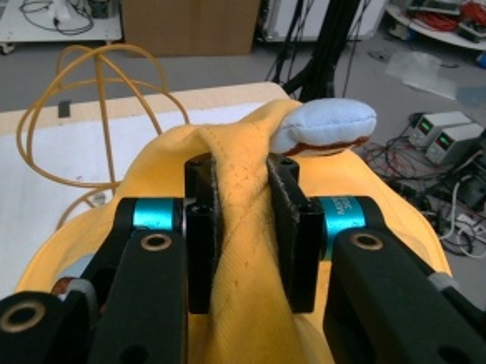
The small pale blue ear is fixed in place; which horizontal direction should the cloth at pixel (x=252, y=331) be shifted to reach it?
right
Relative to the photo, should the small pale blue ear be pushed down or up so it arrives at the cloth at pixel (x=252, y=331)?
down
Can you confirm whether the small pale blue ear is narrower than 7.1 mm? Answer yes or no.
no
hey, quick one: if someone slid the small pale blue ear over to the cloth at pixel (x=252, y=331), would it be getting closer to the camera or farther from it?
closer
